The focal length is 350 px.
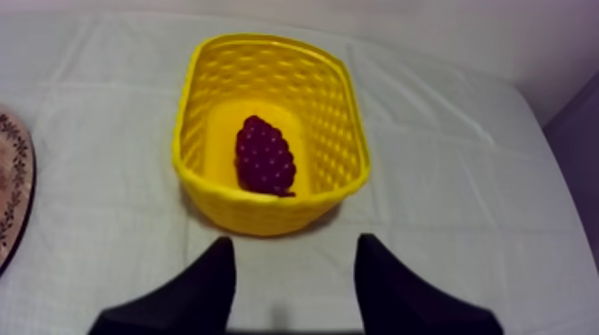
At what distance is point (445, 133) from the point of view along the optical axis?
1.713ft

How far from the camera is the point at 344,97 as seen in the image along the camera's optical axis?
374 millimetres

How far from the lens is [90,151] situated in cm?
35.0

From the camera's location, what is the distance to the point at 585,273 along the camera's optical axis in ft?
1.477

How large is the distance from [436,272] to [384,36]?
0.427m

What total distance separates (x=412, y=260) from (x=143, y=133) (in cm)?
35.5

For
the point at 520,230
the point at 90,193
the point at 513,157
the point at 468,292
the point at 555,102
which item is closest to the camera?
the point at 90,193

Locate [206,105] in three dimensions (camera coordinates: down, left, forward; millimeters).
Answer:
(-75, 121, 394)

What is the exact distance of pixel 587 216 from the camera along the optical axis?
0.637 meters

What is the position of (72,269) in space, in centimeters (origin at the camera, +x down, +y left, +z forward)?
(10.1, 23.6, 27.7)

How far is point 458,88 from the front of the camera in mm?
604

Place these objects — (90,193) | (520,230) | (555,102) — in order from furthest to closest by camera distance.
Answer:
(555,102) → (520,230) → (90,193)

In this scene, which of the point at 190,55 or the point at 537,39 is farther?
the point at 537,39

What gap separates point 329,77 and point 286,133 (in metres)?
0.090

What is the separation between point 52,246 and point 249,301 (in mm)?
217

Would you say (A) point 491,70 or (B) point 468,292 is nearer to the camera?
(B) point 468,292

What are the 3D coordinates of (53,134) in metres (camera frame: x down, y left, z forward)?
(-0.043, 0.319, 0.345)

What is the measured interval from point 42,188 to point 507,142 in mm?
719

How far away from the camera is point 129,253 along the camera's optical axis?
30.5 cm

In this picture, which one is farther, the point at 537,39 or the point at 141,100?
the point at 537,39

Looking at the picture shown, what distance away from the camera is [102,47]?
437 millimetres

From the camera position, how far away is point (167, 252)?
31.8cm

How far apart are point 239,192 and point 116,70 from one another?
0.317 m
